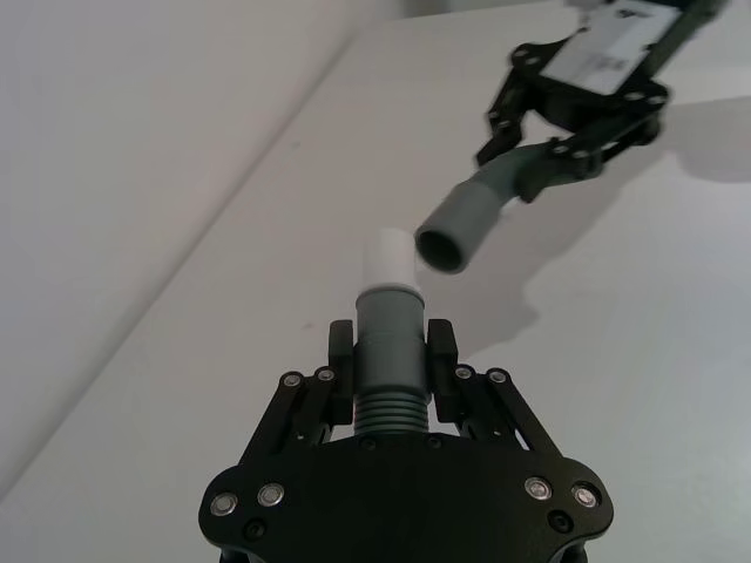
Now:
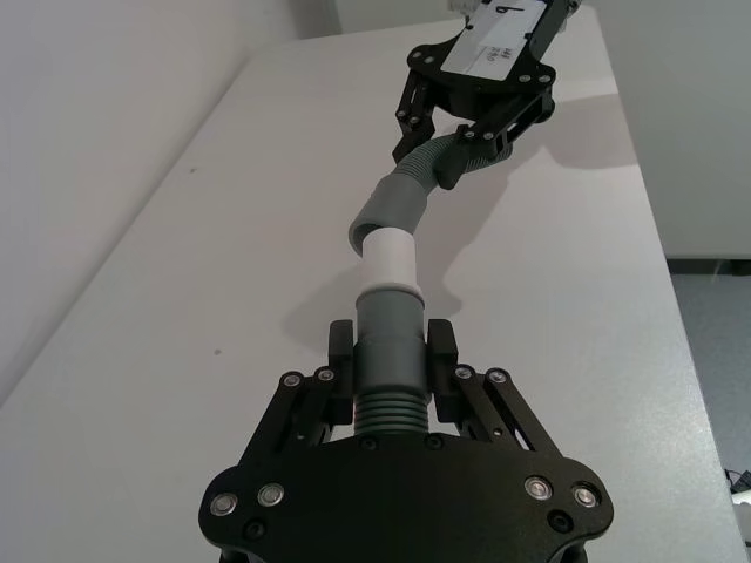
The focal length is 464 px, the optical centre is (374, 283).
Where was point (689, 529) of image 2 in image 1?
out of view
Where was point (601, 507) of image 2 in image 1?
on the gripper
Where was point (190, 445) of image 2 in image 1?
hidden
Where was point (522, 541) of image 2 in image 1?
on the gripper
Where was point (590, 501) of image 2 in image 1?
on the gripper
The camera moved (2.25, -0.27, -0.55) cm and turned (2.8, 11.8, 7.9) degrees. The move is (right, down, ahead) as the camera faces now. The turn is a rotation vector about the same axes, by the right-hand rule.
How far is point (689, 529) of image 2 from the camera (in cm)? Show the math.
In image 1: out of view, so can't triangulate
Depth ≈ 23.1 cm
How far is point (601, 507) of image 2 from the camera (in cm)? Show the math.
In image 1: it moves with the camera, so can't triangulate
Depth ≈ 9.3 cm
